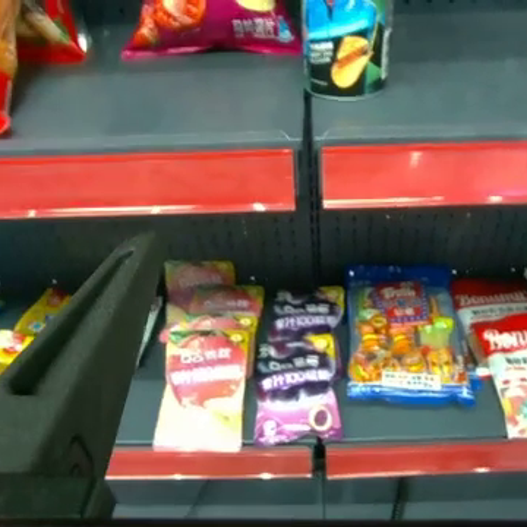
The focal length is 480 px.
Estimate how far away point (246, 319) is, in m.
0.70
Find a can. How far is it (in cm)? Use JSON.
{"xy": [346, 24], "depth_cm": 33.8}
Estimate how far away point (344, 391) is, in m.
0.64
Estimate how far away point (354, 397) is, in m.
0.62
